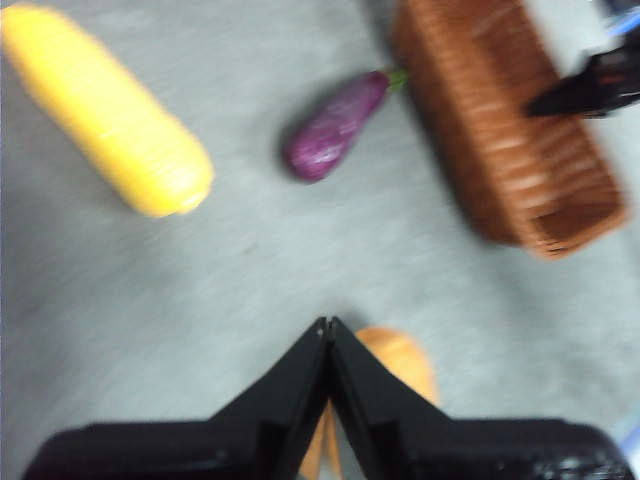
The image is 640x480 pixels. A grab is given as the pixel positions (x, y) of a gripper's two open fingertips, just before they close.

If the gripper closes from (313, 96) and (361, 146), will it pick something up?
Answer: Yes

